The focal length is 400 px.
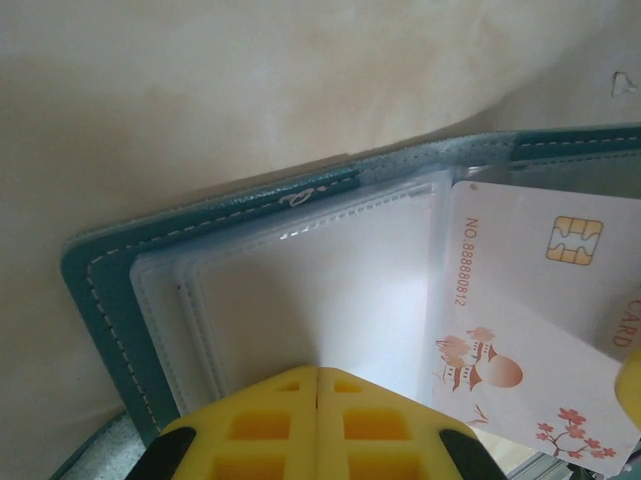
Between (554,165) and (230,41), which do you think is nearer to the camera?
(230,41)

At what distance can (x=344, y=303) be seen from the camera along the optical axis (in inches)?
3.48

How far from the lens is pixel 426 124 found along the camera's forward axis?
9.0cm

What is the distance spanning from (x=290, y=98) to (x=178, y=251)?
1.35 inches

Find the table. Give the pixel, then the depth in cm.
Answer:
[251,80], 6.8 cm

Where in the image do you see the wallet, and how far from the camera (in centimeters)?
(331, 290), 8.5 centimeters

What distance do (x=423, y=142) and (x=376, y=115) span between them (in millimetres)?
16

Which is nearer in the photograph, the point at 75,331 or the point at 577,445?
the point at 75,331

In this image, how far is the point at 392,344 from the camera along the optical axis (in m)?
0.103

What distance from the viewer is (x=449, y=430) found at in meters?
0.064

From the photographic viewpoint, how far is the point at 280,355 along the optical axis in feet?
0.280

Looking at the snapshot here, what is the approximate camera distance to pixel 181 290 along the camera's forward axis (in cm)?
6.8

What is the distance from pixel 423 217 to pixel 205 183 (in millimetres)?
48

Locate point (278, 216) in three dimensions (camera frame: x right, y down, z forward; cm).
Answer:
(-0.7, -0.5, 7.6)

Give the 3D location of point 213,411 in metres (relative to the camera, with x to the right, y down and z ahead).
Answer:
(-0.018, 0.030, 0.070)

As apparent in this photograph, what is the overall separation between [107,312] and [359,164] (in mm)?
56

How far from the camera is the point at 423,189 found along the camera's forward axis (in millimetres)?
87

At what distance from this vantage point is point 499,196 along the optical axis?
0.087 meters
